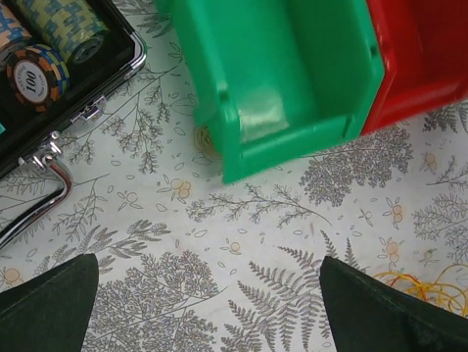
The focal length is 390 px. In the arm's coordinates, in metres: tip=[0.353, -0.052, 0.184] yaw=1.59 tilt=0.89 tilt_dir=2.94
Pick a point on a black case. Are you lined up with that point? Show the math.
Black case: pixel (27, 141)
Where the gripper would land if lowered vertically: (157, 237)
Gap right in the image ≈ -0.090 m
Gap up in the image ≈ 0.066 m
Image right, in the arm's axes = (cos(yaw), sin(yaw)) = (cos(1.59), sin(1.59)) = (-0.019, 1.000)
Image up, in the arm's axes = (-sin(yaw), cos(yaw)) = (-1.000, -0.019)
Move = gap right × image right + gap up × image up = -0.090 × (-0.019, 1.000) + 0.066 × (-1.000, -0.019) = (-0.064, -0.091) m
New position = tip + move = (0.353, -0.052) + (-0.064, -0.091) = (0.289, -0.143) m
Distance to move = √((-0.064)² + (-0.091)²) = 0.111 m
Lined up (within 0.02 m)? 0.111 ≥ 0.02, so no
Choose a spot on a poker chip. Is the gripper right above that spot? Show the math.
Poker chip: pixel (34, 75)
Where the gripper would land if lowered vertically: (157, 237)
Gap right in the image ≈ -0.086 m
Gap up in the image ≈ 0.110 m
Image right, in the arm's axes = (cos(yaw), sin(yaw)) = (cos(1.59), sin(1.59)) = (-0.019, 1.000)
Image up, in the arm's axes = (-sin(yaw), cos(yaw)) = (-1.000, -0.019)
Move = gap right × image right + gap up × image up = -0.086 × (-0.019, 1.000) + 0.110 × (-1.000, -0.019) = (-0.108, -0.088) m
New position = tip + move = (0.353, -0.052) + (-0.108, -0.088) = (0.245, -0.140) m
Distance to move = √((-0.108)² + (-0.088)²) = 0.139 m
Lined up (within 0.02 m)? 0.139 ≥ 0.02, so no
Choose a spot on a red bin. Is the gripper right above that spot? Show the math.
Red bin: pixel (437, 63)
Where the gripper would land if lowered vertically: (157, 237)
Gap right in the image ≈ 0.247 m
Gap up in the image ≈ 0.156 m
Image right, in the arm's axes = (cos(yaw), sin(yaw)) = (cos(1.59), sin(1.59)) = (-0.019, 1.000)
Image up, in the arm's axes = (-sin(yaw), cos(yaw)) = (-1.000, -0.019)
Move = gap right × image right + gap up × image up = 0.247 × (-0.019, 1.000) + 0.156 × (-1.000, -0.019) = (-0.161, 0.244) m
New position = tip + move = (0.353, -0.052) + (-0.161, 0.244) = (0.192, 0.192) m
Distance to move = √((-0.161)² + 0.244²) = 0.292 m
Lined up (within 0.02 m)? 0.292 ≥ 0.02, so no
